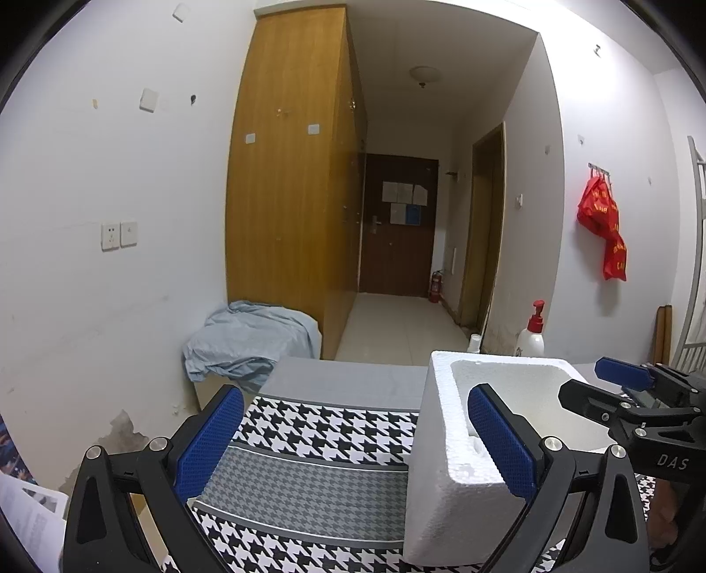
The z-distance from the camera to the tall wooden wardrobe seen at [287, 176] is 1270 mm.
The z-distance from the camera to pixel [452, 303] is 3206 mm.
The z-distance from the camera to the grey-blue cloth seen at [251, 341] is 1144 mm.
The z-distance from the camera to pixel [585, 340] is 1258 mm.
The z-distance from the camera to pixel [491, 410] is 87 mm.
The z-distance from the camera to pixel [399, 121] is 3247 mm.
